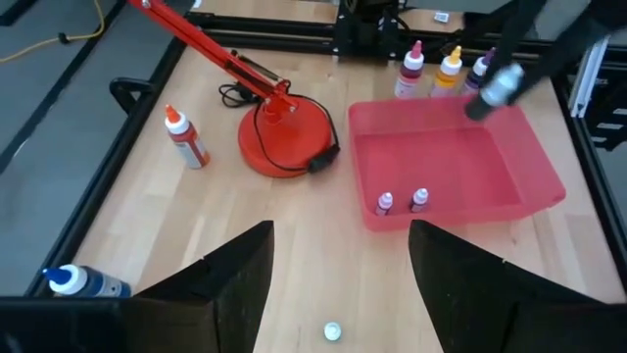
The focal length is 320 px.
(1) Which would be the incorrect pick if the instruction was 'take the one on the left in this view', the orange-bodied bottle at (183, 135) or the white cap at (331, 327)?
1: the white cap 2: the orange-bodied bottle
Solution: 1
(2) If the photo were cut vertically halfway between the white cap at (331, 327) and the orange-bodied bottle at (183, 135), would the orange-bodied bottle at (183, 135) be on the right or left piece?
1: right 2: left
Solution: 2
